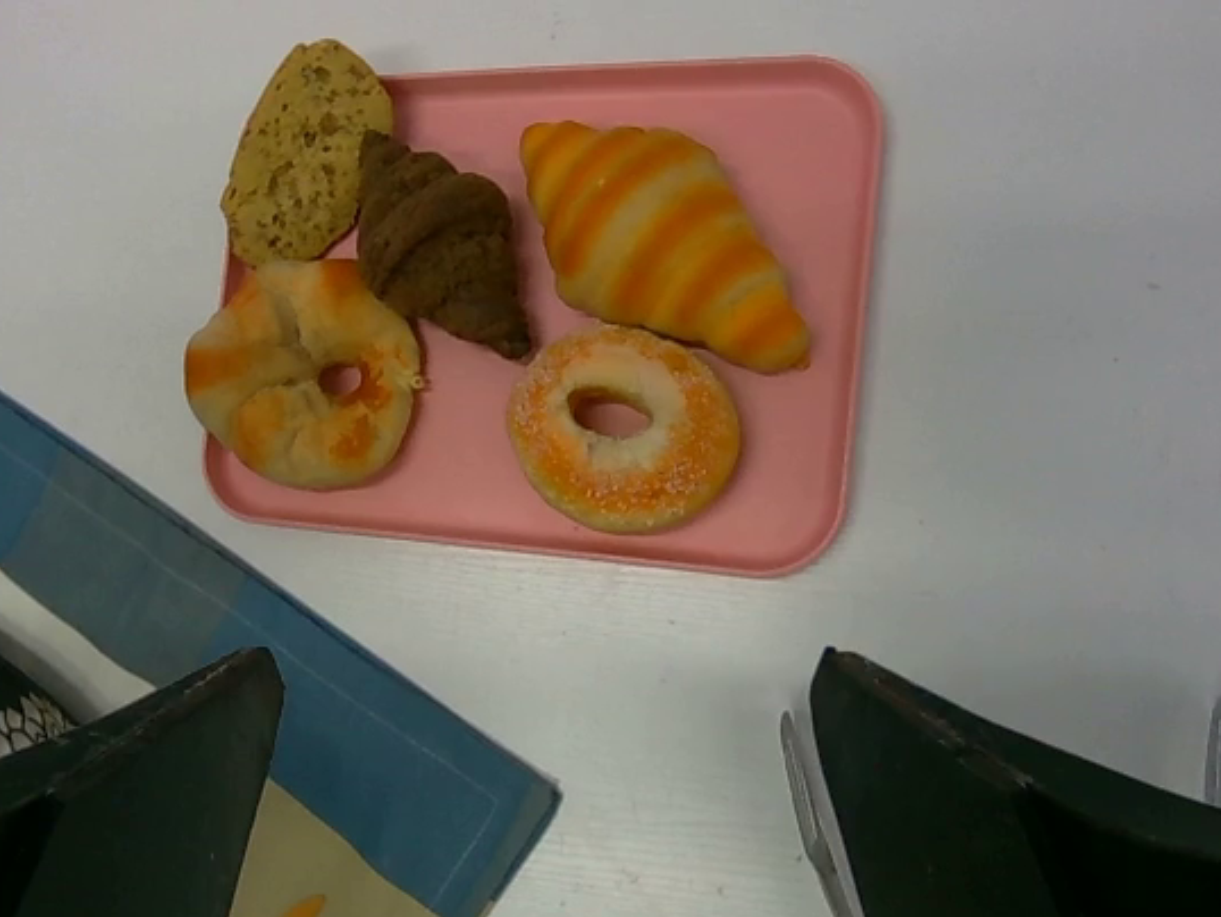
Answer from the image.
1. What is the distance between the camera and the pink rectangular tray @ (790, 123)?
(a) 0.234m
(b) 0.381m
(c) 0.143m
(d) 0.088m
(b) 0.381m
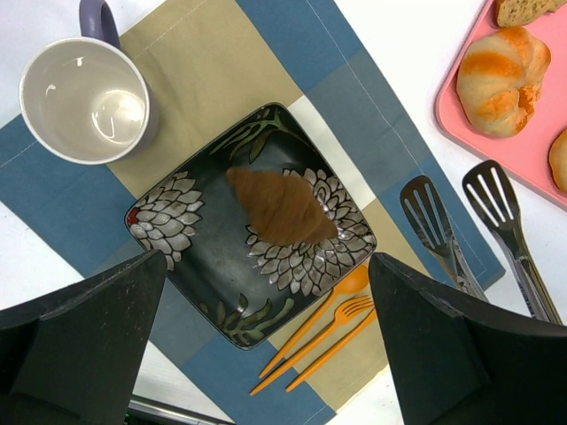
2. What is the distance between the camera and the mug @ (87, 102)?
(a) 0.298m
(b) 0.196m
(a) 0.298m
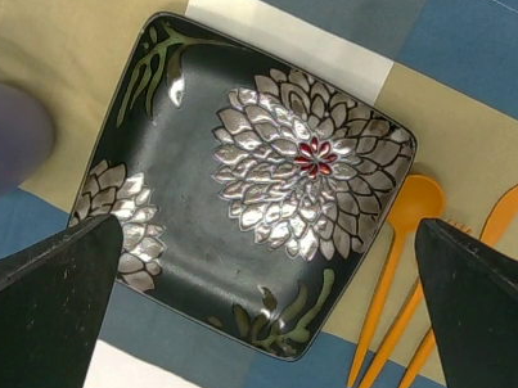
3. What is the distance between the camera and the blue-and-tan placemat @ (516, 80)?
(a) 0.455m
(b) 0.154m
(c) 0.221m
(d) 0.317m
(d) 0.317m
